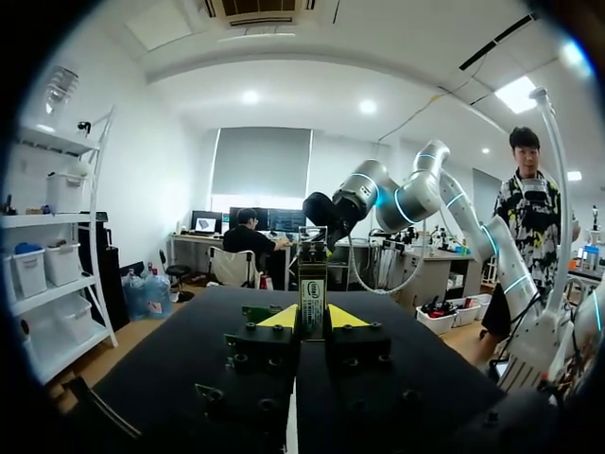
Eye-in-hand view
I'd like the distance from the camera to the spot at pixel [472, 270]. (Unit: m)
about 1.760 m
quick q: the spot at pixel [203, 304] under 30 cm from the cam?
no
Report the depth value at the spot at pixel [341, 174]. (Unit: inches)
about 123.8 in
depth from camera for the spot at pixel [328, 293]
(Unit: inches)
about 28.0 in
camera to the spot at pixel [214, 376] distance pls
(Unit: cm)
about 23.9 cm
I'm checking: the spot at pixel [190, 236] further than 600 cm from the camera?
no
